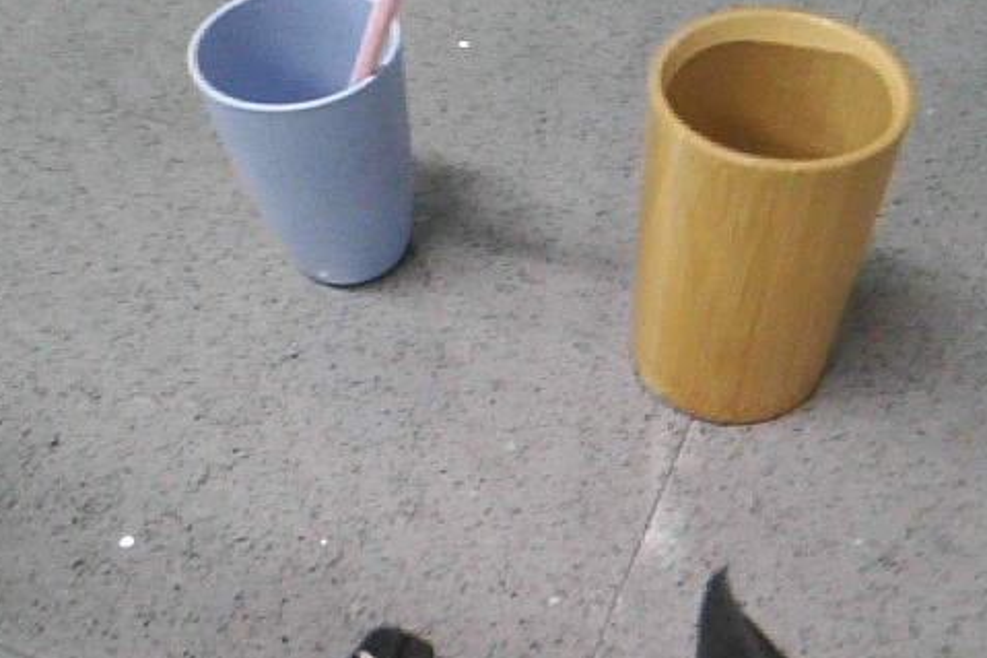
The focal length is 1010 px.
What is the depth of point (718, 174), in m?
0.304
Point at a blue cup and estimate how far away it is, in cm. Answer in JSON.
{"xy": [314, 143], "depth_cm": 37.2}
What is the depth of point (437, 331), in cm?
43.7
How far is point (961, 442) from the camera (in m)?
0.397
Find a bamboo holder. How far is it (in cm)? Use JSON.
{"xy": [777, 110], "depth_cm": 36.2}
